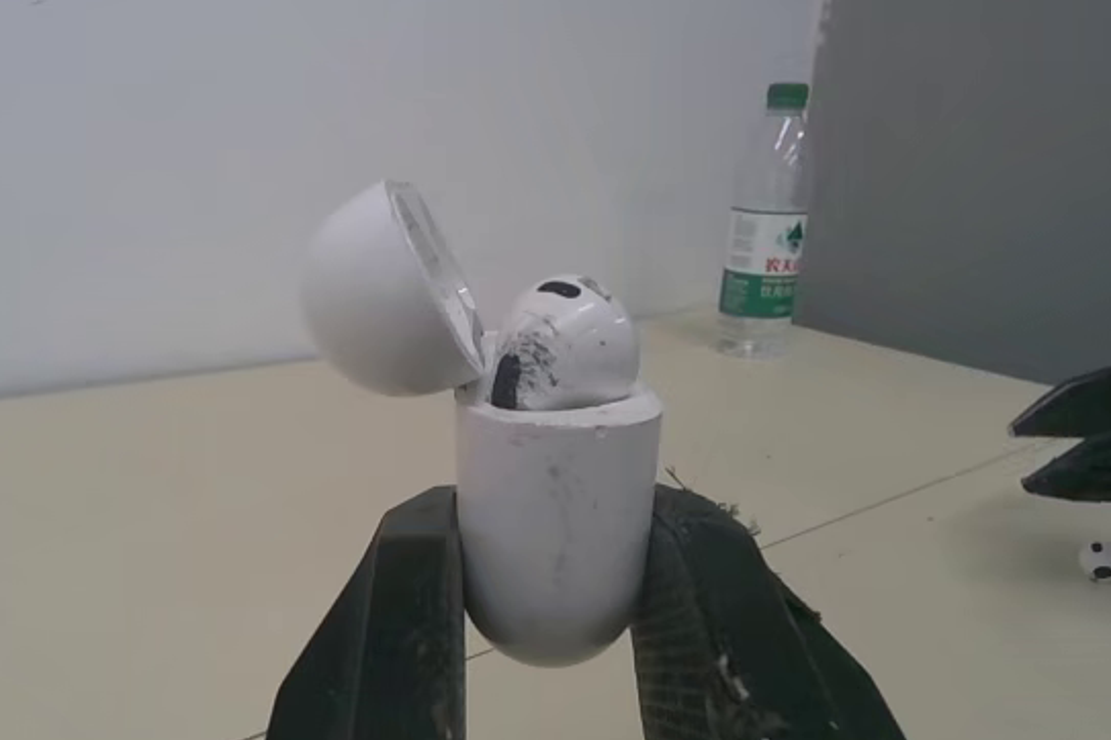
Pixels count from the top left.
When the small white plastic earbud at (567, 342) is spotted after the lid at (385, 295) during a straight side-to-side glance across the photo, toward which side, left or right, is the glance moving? Right
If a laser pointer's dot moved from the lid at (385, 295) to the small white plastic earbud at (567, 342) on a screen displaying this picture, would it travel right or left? Right
